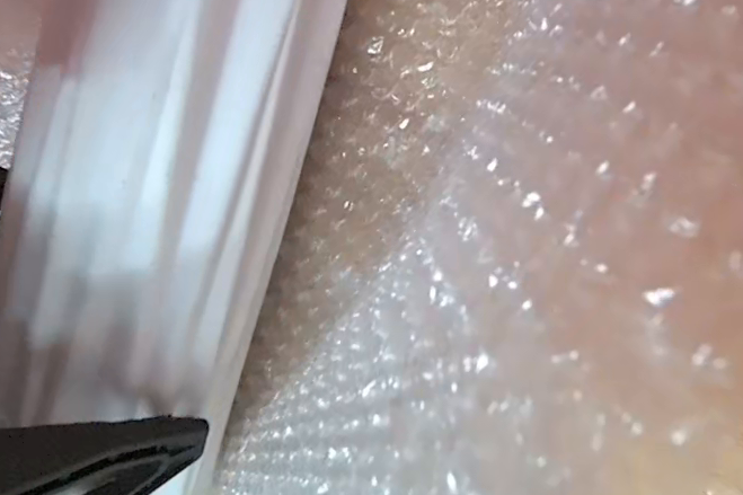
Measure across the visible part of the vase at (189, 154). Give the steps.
Physical size ≈ 8.1 cm
Edge pixels: (24, 108), (296, 184)
Apparent size = √((296 - 24)² + (184 - 108)²) = 282 px
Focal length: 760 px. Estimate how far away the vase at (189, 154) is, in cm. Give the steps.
Distance = focal length · physical size / apparent size = 760 · 8.1 / 282 = 21.8 cm
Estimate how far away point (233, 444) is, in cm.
26.0
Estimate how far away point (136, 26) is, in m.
0.209
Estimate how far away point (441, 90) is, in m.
0.222
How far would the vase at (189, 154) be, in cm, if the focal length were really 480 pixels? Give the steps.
Distance = focal length · physical size / apparent size = 480 · 8.1 / 282 = 13.8 cm
